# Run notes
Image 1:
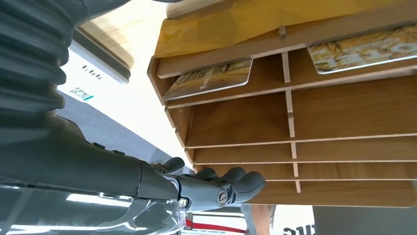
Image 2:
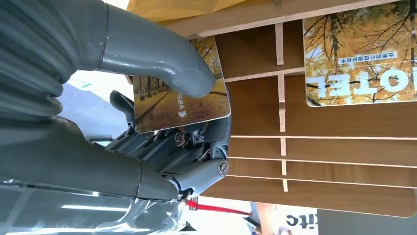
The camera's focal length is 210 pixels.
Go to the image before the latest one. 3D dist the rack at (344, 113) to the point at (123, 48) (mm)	232
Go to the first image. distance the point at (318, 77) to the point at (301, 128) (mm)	50
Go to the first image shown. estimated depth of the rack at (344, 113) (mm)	173
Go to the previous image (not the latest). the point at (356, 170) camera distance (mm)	188
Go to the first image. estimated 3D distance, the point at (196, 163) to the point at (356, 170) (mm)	149
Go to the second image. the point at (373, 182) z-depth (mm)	170
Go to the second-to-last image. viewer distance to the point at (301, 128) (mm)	178
